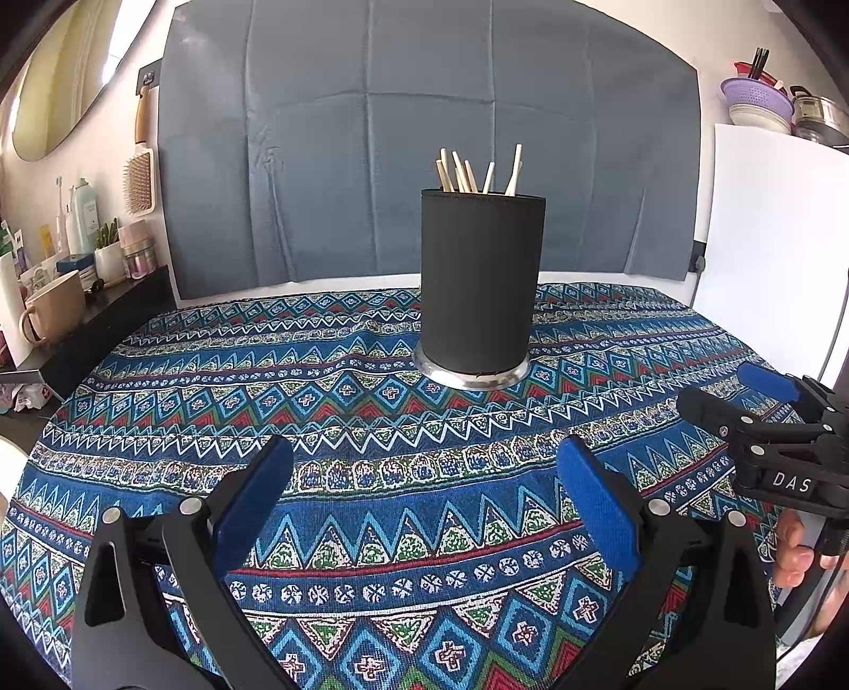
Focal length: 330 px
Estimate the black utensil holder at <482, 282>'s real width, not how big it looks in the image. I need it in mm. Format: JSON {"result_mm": 97}
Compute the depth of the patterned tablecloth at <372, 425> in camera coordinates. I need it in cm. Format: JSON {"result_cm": 24}
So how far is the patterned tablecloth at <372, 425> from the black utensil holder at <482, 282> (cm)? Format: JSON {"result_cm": 14}
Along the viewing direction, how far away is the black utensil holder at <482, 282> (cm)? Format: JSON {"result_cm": 24}
